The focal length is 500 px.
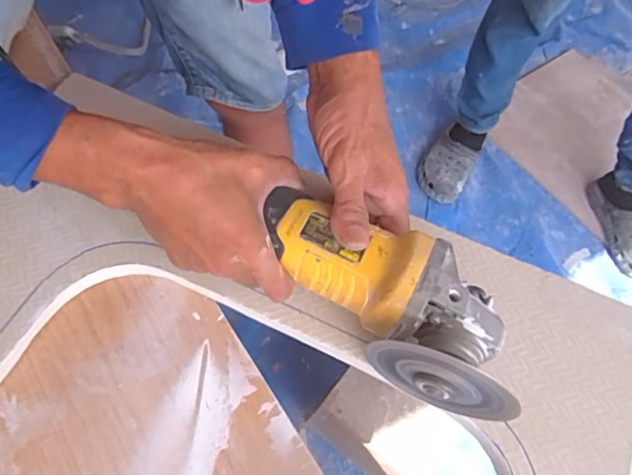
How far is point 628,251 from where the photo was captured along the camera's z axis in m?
1.24

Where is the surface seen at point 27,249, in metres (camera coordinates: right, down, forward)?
(-0.243, 0.011, 0.393)

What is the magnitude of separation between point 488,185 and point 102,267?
3.698 ft

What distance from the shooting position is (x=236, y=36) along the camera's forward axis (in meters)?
0.63

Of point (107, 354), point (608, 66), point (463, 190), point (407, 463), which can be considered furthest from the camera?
point (608, 66)

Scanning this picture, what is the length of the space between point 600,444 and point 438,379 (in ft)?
0.50

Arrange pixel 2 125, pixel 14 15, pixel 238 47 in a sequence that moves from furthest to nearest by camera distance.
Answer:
pixel 238 47
pixel 14 15
pixel 2 125

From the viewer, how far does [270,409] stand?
0.38 meters

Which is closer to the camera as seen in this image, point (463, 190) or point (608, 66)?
point (463, 190)

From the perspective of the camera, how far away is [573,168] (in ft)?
4.64

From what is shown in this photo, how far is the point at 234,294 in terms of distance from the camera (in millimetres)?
400

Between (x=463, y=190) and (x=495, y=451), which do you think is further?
(x=463, y=190)

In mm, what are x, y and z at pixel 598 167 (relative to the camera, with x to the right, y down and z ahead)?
(742, -182, 1416)

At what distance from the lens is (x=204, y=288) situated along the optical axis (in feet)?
1.31

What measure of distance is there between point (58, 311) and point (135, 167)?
0.537ft

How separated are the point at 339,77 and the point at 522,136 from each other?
49.58 inches

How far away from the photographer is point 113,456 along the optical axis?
0.34 meters

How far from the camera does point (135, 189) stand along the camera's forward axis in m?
0.32

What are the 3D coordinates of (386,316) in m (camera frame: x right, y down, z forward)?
(0.046, 0.054, 0.341)

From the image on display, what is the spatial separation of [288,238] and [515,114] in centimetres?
131.8

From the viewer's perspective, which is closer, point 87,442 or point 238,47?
point 87,442

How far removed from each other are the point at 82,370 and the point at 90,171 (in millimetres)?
164

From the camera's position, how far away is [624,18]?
1.77 m
